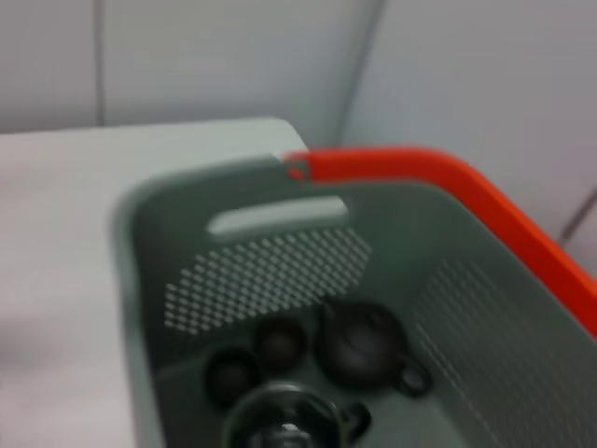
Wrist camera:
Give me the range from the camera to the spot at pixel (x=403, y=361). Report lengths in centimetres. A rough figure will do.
46 cm
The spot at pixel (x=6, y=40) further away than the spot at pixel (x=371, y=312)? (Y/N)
Y
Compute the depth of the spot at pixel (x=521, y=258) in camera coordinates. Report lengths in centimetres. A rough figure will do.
38 cm
